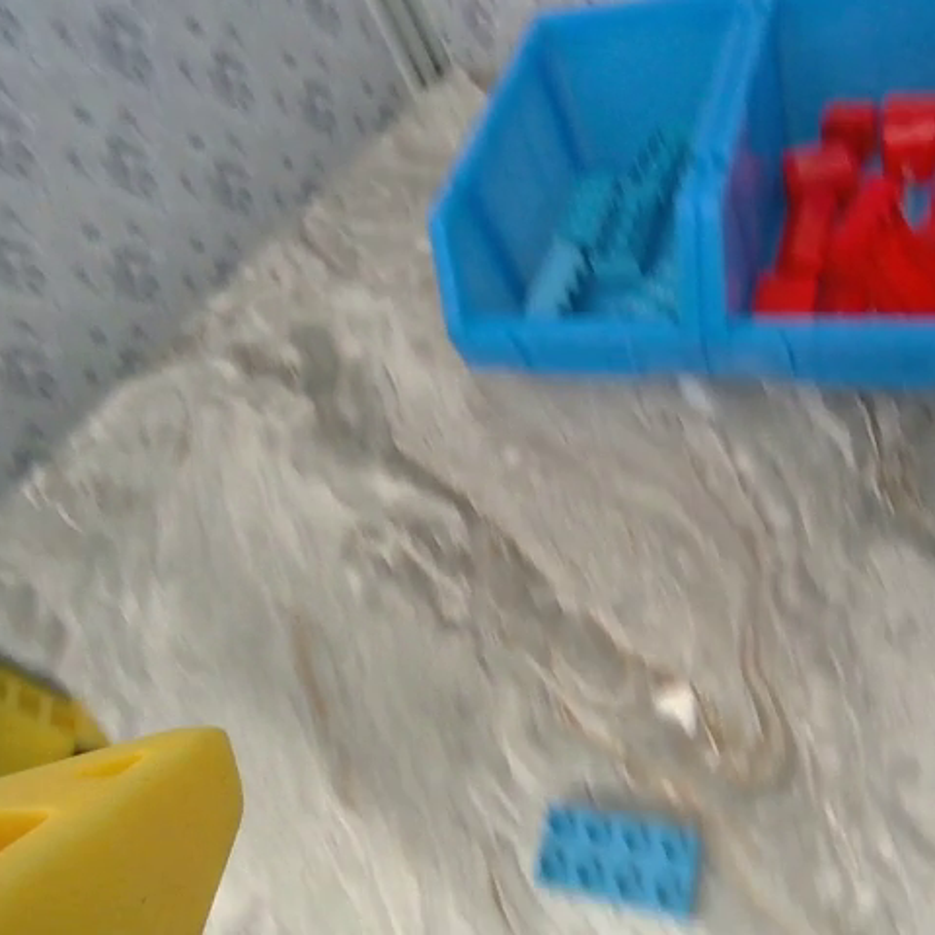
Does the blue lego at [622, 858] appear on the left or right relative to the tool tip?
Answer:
Right.
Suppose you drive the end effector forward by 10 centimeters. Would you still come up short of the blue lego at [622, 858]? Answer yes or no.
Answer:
Yes.
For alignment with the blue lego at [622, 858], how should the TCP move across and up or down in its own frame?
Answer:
To line the gripper up with the blue lego at [622, 858] in its own frame, it should move 1.5 centimeters to the right and 19.8 centimeters down.
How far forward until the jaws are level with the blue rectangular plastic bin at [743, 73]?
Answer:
About 38.6 centimeters, forward only.
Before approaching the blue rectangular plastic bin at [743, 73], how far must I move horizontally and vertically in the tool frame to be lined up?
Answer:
You'd move 8.6 centimeters to the right and 9.1 centimeters up.
